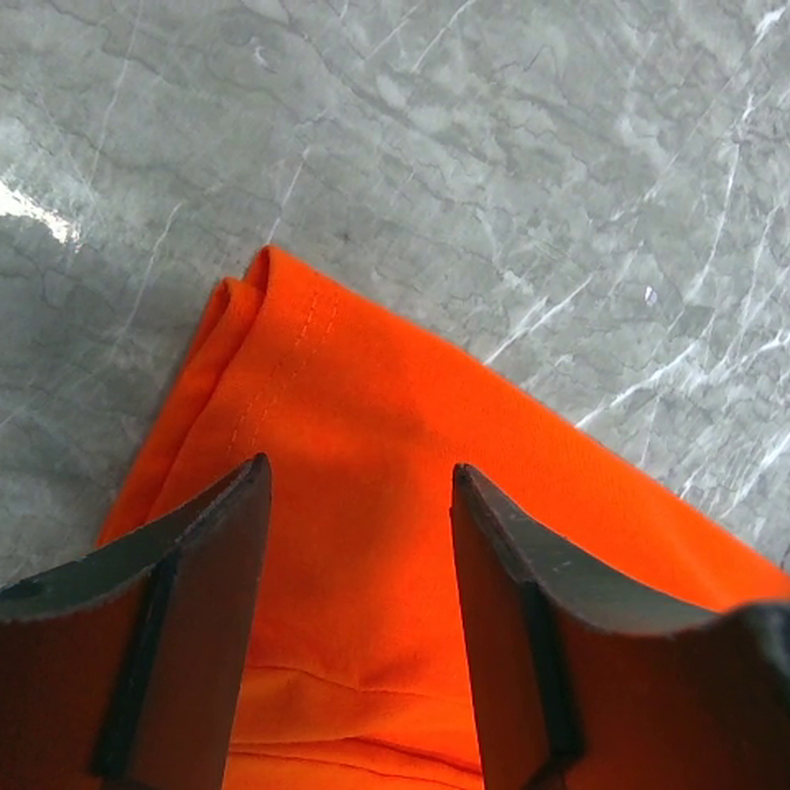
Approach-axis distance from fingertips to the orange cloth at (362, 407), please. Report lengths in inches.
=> 1.1 inches
